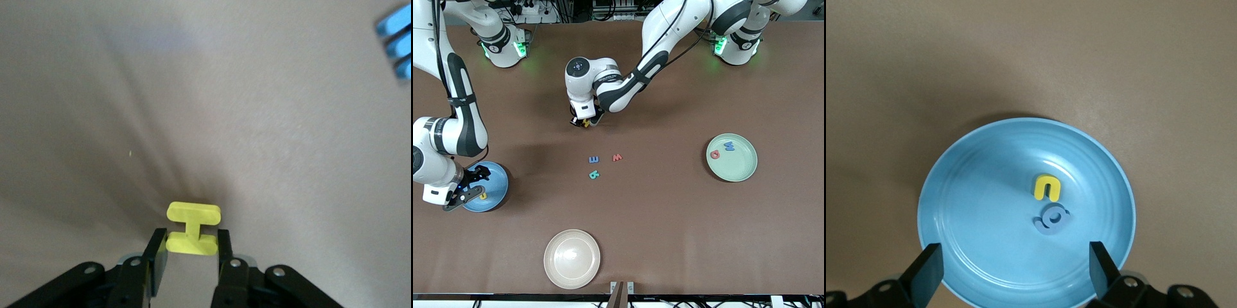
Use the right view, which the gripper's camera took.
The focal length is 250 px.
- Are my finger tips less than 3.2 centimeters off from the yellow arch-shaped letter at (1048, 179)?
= no
